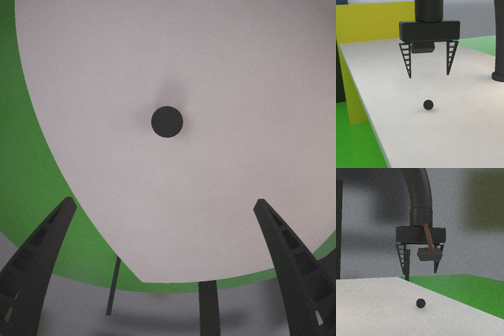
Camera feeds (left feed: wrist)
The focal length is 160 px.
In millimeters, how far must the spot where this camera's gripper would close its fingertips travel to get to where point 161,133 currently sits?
80

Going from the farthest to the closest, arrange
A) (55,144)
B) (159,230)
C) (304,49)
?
(159,230) > (55,144) > (304,49)

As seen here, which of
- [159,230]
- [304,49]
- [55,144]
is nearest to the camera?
[304,49]

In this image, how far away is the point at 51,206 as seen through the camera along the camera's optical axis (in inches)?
54.90

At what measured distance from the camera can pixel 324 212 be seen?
10.57 inches

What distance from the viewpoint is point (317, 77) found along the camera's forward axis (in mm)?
118

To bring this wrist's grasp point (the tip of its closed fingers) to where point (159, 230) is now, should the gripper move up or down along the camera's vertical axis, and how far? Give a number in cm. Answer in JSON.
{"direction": "down", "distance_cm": 9.3}

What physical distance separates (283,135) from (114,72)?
0.675ft

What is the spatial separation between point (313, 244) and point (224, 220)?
0.476 metres

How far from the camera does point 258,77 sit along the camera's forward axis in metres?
0.132

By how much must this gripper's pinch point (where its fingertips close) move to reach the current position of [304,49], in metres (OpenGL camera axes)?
(0.155, 0.152, -0.020)

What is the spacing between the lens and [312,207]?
0.253 meters

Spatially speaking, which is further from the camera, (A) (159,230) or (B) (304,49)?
(A) (159,230)

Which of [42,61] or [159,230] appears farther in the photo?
[159,230]

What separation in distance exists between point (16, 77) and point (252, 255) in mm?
1554

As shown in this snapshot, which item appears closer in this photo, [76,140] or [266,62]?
[266,62]

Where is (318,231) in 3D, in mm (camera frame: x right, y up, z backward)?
(465, -197, -328)

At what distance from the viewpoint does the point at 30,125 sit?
86.8 centimetres

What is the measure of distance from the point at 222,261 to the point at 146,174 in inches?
13.28

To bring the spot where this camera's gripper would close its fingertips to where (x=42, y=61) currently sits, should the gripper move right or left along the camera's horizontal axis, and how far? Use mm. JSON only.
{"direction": "left", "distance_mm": 140}

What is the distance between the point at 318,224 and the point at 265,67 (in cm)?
45.4

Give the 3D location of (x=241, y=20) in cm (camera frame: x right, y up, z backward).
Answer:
(7.1, 14.0, -9.9)

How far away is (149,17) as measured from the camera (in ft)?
0.340

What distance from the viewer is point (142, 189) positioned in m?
0.224

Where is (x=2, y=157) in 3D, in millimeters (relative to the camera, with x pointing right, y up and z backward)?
(-1657, 102, -1039)

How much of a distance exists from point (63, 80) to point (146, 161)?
137mm

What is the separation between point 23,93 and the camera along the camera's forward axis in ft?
2.374
